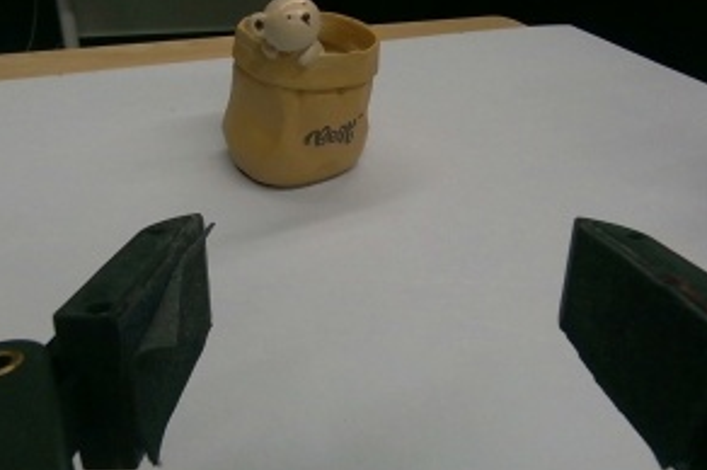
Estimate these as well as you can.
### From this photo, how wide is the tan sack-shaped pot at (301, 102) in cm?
About 7.3 centimetres.

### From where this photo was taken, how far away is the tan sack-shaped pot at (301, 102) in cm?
About 26.9 centimetres.

